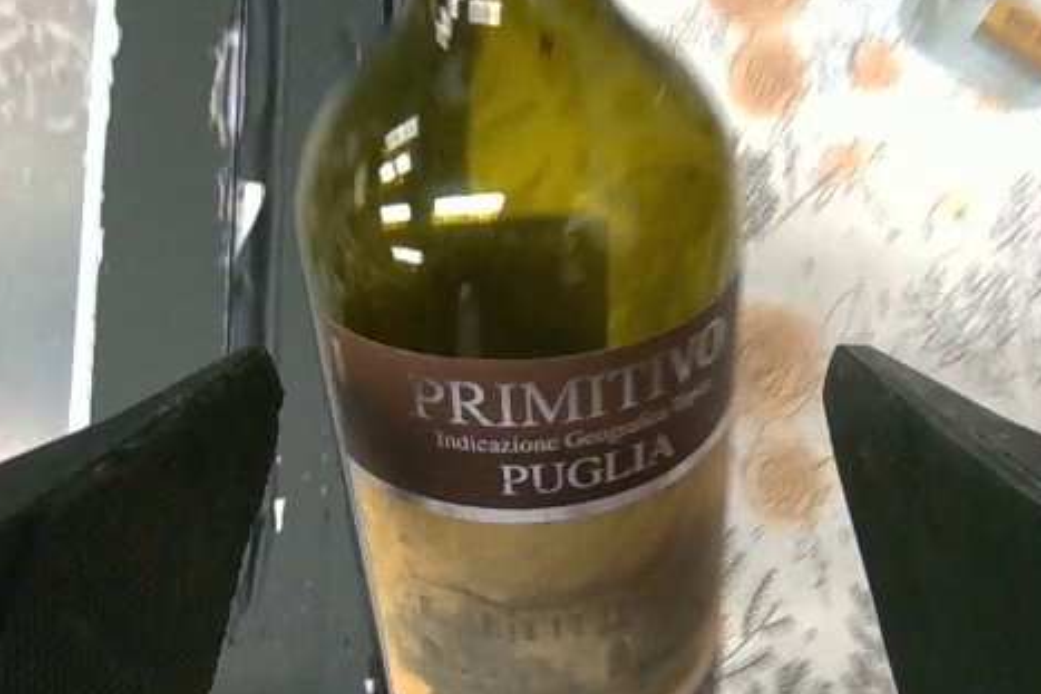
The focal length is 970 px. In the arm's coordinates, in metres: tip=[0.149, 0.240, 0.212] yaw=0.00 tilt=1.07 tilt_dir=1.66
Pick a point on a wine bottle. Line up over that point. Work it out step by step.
Wine bottle: pixel (520, 228)
Going straight down, the gripper lands at: (554, 368)
Error right in the picture ~ -0.001 m
Error up in the picture ~ 0.017 m
Picture right, in the arm's axes = (cos(yaw), sin(yaw)) = (cos(0.00), sin(0.00)) = (1.000, 0.000)
Picture up, in the arm's axes = (-sin(yaw), cos(yaw)) = (0.000, 1.000)
Move = error right * picture right + error up * picture up = -0.001 * (1.000, 0.000) + 0.017 * (0.000, 1.000) = (-0.001, 0.017) m
Goal = tip + move = (0.149, 0.240) + (-0.001, 0.017) = (0.148, 0.257) m
Distance to move = sqrt((-0.001)**2 + 0.017**2) = 0.017 m
Lined up to begin with (within 0.02 m)? 0.017 < 0.02, so yes
